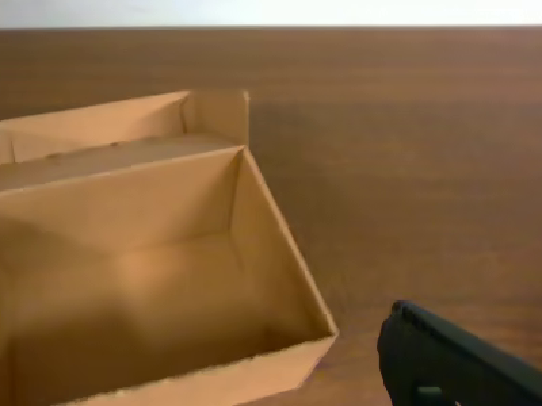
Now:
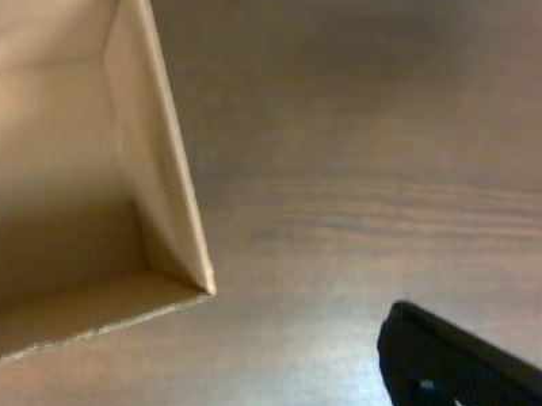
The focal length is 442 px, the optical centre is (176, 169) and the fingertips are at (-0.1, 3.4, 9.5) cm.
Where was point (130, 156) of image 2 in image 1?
[261, 290]
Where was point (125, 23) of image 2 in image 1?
[243, 189]
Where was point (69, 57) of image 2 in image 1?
[206, 231]
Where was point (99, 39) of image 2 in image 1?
[226, 213]
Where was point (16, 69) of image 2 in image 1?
[172, 241]
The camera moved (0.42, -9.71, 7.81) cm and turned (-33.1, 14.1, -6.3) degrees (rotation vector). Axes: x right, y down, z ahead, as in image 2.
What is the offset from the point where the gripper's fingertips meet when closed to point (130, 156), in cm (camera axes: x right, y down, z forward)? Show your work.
Same point in image 1: (261, 290)
Lens distortion: small
Corrected for the turn = (261, 290) rotated by (33.1, -14.1, 6.3) degrees = (149, 29)
Shift in y = 29 − 156 = -127 px
Pixels from centre = 29 − 169 = -140 px
Depth = (focal length × move down − pixels from centre × move ahead) / shift = (442 × (-9.71) − (-140) × 7.81) / (-127) = (-4291.82 − (-1093.4)) / (-127) = -3198.42 / (-127) = 25.2 cm
Right of the camera = (x − centre x) × depth / focal length = (130 − 176) × 25.2 / 442 = -2.6 cm
Down from the camera = (y − centre y) × depth / focal length = (156 − 169) × 25.2 / 442 = -0.7 cm
Offset = (right, down, depth) − fingertips = (-2.6, -0.7, 25.2) − (-0.1, 3.4, 9.5) = (-2.5, -4.1, 15.7) cm
Between the fingers? no
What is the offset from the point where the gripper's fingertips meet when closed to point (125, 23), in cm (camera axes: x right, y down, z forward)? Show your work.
Same point in image 1: (243, 189)
Lens distortion: small
Corrected for the turn = (243, 189) rotated by (33.1, -14.1, 6.3) degrees = (145, -89)
Shift in y = -89 − 23 = -112 px
Pixels from centre = -89 − 169 = -258 px
Depth = (focal length × move down − pixels from centre × move ahead) / shift = (442 × (-9.71) − (-258) × 7.81) / (-112) = (-4291.82 − (-2014.98)) / (-112) = -2276.84 / (-112) = 20.3 cm
Right of the camera = (x − centre x) × depth / focal length = (125 − 176) × 20.3 / 442 = -2.3 cm
Down from the camera = (y − centre y) × depth / focal length = (23 − 169) × 20.3 / 442 = -6.7 cm
Offset = (right, down, depth) − fingertips = (-2.3, -6.7, 20.3) − (-0.1, 3.4, 9.5) = (-2.2, -10.1, 10.8) cm
Between the fingers? no
